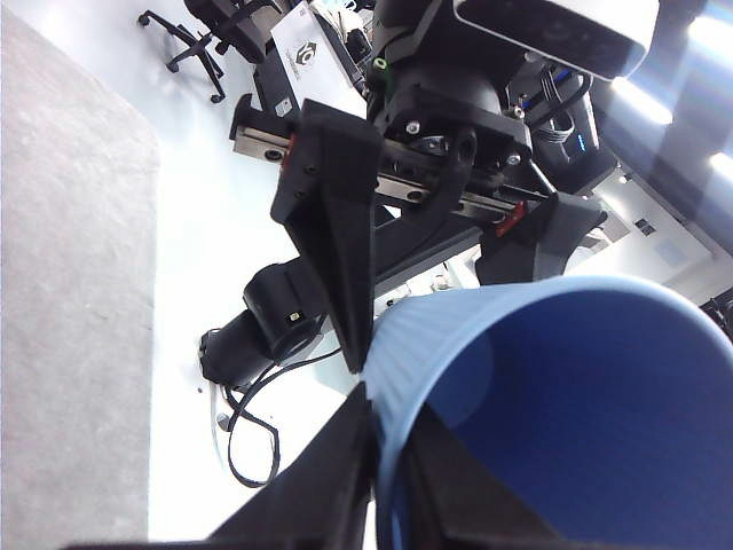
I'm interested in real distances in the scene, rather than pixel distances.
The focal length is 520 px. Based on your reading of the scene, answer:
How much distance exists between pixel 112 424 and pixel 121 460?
0.03 metres

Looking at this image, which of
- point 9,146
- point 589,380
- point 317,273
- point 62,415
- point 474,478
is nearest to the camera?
point 474,478

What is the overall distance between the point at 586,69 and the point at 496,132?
39 mm

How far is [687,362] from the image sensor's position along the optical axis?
0.12 meters

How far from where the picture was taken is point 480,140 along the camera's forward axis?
0.20 meters

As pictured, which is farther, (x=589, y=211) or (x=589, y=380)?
(x=589, y=211)

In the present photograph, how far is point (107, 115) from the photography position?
673mm

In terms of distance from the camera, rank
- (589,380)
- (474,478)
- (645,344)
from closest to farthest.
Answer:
(474,478) < (645,344) < (589,380)

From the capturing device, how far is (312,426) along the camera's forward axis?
61.4 cm

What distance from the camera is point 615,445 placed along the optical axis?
0.469 ft

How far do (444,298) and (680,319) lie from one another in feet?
0.17

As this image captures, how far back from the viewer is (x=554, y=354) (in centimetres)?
16.2

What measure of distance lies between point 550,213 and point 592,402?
4.11 inches

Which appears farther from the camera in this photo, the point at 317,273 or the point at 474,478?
the point at 317,273

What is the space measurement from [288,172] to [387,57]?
0.230 ft

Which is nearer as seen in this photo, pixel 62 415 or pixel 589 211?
pixel 589 211

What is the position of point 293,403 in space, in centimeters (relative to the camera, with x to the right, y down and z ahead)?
(-10.3, 15.3, 61.3)

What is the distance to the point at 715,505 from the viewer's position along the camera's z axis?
0.387 feet

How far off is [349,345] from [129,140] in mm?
629

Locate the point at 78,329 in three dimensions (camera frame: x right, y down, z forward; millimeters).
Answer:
(-245, 45, 424)

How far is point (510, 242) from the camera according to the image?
0.25 meters

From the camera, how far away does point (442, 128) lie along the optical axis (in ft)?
0.65

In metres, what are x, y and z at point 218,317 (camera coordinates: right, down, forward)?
(-0.188, 0.051, 0.602)
